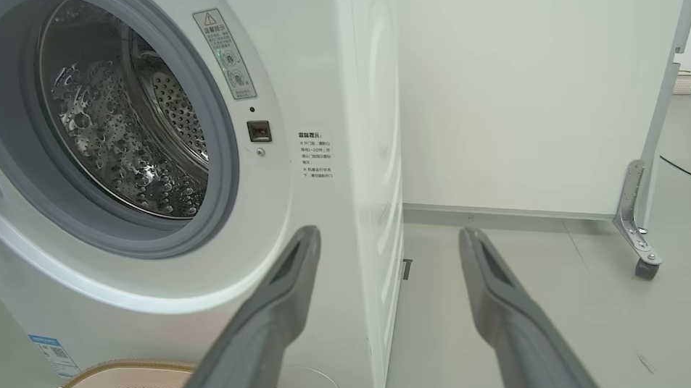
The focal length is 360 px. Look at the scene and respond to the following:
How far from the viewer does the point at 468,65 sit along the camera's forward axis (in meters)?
0.807

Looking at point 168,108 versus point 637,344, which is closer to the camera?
point 637,344

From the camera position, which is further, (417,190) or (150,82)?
(417,190)

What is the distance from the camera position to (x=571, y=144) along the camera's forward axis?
819 mm

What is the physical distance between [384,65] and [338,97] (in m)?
0.193

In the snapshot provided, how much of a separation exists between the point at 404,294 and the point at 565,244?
48.5 cm

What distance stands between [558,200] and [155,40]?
3.010 ft

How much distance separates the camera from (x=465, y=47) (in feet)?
2.598

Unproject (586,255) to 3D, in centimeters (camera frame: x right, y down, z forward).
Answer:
(61.6, 15.4, 85.3)

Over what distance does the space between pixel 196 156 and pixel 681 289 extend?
112.2 centimetres

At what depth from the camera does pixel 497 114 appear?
83.4 cm

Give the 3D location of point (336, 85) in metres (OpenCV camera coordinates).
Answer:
(-0.008, -0.090, 0.305)

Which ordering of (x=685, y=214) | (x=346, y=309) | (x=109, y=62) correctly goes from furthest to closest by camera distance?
1. (x=685, y=214)
2. (x=109, y=62)
3. (x=346, y=309)

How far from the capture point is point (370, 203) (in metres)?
0.395

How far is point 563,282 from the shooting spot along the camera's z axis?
2.528 feet

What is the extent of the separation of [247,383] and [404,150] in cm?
90.3

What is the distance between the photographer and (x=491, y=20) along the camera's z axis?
755 millimetres

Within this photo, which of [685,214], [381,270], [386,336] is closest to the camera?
[381,270]

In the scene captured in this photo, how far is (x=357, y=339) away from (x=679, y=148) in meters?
1.839

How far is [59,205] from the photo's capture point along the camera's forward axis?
466mm

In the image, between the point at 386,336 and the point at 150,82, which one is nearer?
the point at 386,336

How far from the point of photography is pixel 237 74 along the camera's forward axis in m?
0.339

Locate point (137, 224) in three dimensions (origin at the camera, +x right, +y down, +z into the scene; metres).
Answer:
(-0.285, 0.042, 0.506)
